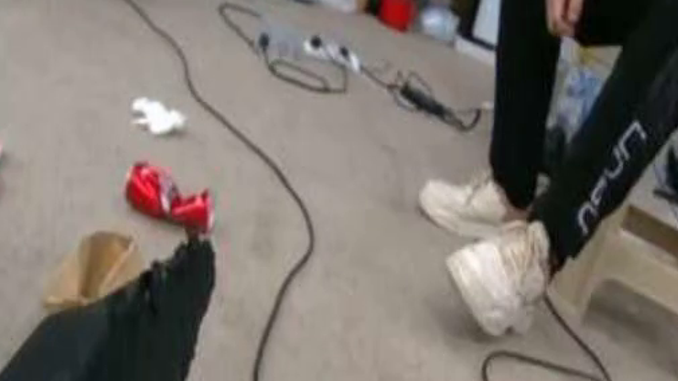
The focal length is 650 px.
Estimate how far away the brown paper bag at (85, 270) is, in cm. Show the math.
Actual size: about 11.6 cm
Edge pixels: (44, 291), (138, 244)
Size in pixels = sqrt((138 - 44)^2 + (291 - 244)^2) = 105 px
Distance from the camera = focal length * actual size / size in pixels = 650 * 11.6 / 105 = 71.8 cm
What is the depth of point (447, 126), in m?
2.305
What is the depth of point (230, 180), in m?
1.254
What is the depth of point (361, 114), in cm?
200.9
